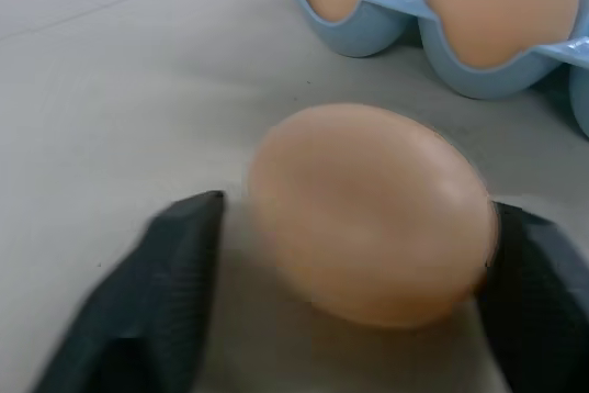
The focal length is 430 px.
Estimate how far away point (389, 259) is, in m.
0.070
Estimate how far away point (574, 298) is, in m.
0.063
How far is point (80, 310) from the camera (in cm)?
6.3
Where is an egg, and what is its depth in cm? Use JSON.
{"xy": [375, 217], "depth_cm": 7.1}
